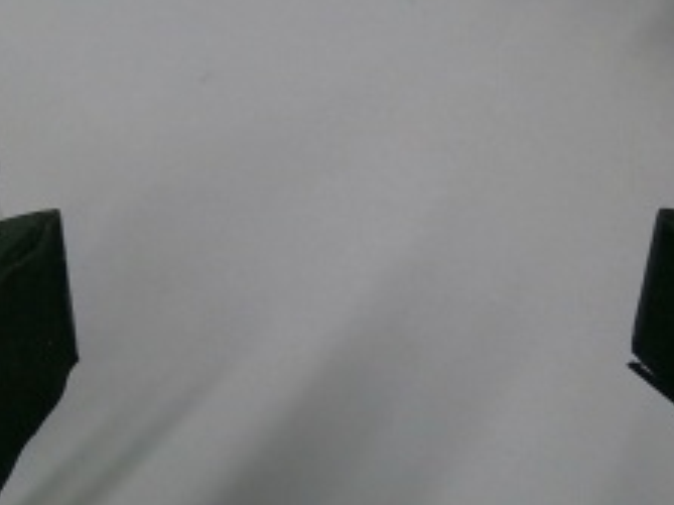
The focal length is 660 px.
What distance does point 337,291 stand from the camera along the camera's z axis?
0.611 feet

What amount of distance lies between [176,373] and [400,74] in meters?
0.13

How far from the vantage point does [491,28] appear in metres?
0.25

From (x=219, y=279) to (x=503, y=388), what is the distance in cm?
8.4

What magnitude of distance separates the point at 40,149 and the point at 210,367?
8.1 centimetres

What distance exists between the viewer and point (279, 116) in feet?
0.69

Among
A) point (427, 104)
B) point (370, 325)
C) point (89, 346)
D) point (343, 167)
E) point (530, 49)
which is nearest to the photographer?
point (89, 346)

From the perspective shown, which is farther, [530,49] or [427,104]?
[530,49]

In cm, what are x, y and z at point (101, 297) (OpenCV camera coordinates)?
(-6.2, 1.2, 17.0)

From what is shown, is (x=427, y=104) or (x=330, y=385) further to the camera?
(x=427, y=104)

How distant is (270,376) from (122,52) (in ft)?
0.38

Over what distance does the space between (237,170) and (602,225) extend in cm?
12.1

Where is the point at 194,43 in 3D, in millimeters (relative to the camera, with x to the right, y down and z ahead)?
(-48, -70, 217)

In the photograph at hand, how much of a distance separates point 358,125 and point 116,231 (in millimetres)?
85

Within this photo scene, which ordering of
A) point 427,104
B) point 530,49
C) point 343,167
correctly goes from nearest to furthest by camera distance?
point 343,167, point 427,104, point 530,49

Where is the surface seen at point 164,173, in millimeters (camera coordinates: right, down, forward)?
(-51, -23, 192)

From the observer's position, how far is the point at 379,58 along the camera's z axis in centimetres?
23.3

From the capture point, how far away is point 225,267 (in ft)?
0.60

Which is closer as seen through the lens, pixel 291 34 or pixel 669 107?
pixel 291 34

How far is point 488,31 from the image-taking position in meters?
0.25

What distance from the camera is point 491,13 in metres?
0.26

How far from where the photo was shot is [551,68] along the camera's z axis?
25.1 cm

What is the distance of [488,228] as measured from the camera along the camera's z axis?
20.8cm
